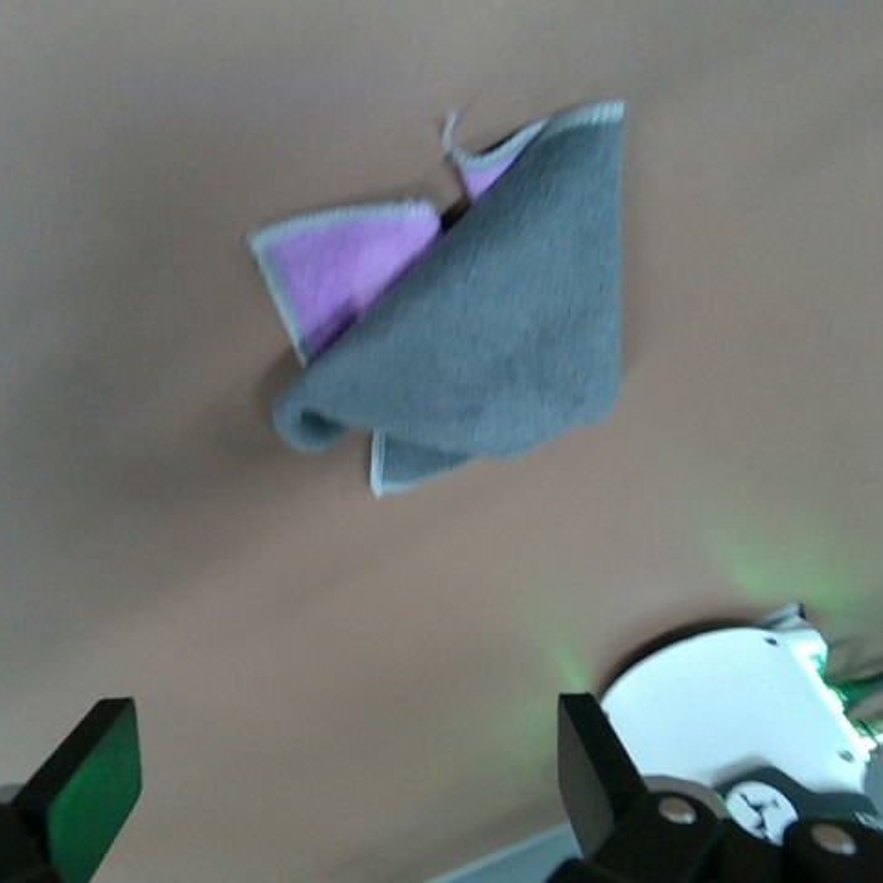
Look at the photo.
To be in line with the towel near [464, 341], the fingertips should slide 3.7 centimetres to the right.
In the pointing direction, the distance still to close between the jaws and the towel near [464, 341] is 11.9 centimetres.
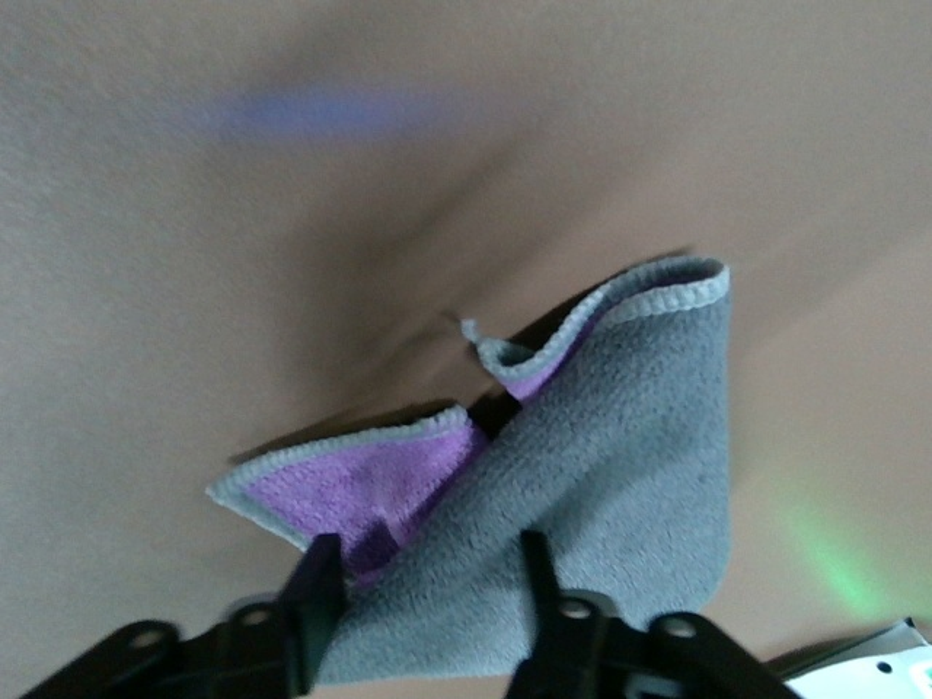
To be in line with the towel near [609, 462], the fingertips should slide 4.6 centimetres to the right.
